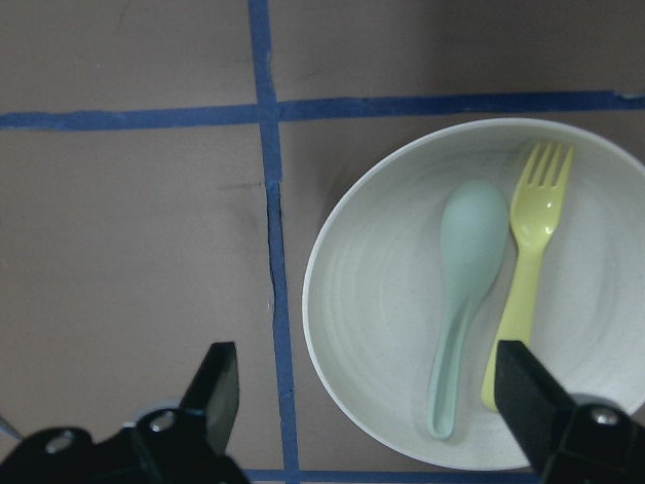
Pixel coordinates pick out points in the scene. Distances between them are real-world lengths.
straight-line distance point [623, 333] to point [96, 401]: 32.7cm
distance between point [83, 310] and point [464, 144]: 24.1cm
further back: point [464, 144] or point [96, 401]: Point [96, 401]
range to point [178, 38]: 24.2cm
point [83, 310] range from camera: 29.4cm
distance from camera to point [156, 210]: 27.1cm
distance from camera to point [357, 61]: 24.0cm
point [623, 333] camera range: 27.3cm
